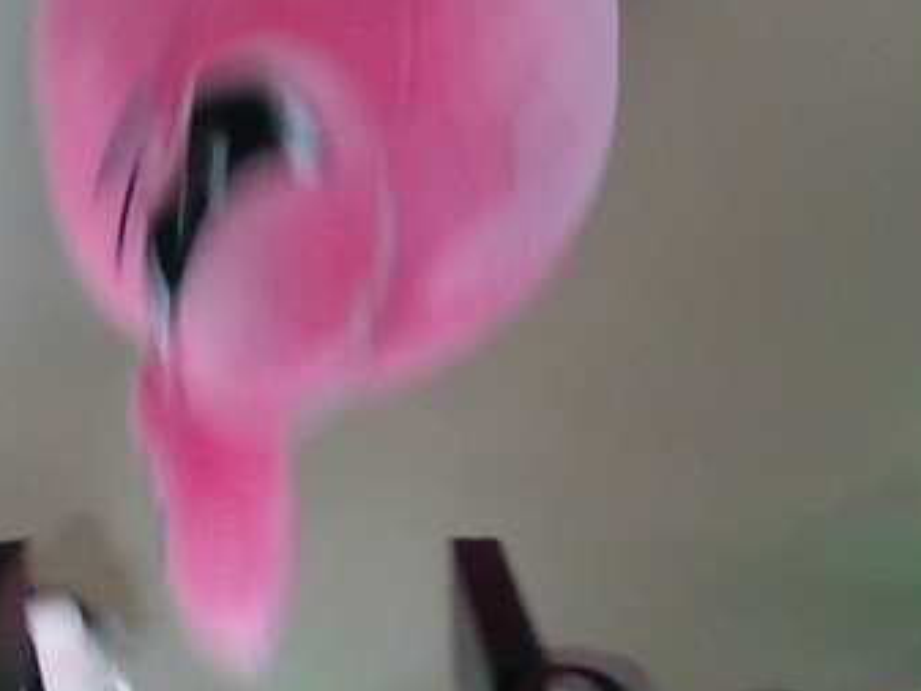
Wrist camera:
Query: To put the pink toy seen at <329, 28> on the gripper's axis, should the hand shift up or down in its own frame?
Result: Up
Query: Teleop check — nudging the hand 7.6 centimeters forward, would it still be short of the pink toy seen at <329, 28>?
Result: No
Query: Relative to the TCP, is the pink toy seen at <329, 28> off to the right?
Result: Yes
